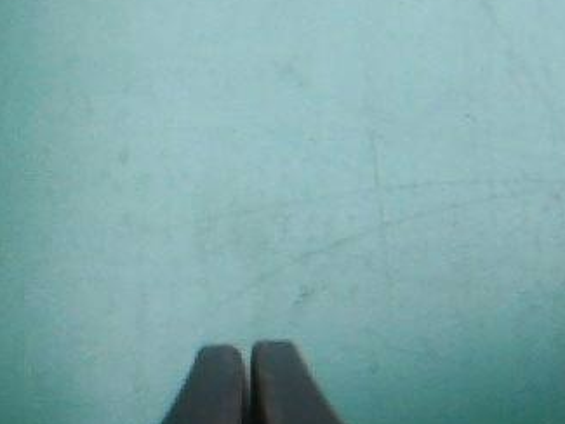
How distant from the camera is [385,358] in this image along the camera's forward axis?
11.97 inches

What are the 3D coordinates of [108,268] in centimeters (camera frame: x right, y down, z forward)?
(-5.7, 1.9, 28.0)

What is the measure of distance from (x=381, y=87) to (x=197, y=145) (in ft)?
0.256

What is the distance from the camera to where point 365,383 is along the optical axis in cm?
30.0

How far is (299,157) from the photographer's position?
31.1 centimetres

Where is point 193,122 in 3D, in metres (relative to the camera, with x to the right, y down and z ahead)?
(-0.031, -0.032, 0.301)

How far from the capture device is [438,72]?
340 mm

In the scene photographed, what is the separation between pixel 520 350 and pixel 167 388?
13.2 cm

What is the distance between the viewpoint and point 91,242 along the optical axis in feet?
0.919

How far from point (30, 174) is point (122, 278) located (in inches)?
1.80

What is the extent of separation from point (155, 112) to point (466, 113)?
0.405 ft

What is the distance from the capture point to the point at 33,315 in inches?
10.58

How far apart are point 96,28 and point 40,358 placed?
11.5 cm

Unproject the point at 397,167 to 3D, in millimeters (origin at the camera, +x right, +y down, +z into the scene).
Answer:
(43, -17, 323)

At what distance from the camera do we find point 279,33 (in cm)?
32.0

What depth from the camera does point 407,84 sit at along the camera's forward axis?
33.4cm

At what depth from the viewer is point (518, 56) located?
0.353 meters

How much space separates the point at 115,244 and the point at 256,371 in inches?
7.23
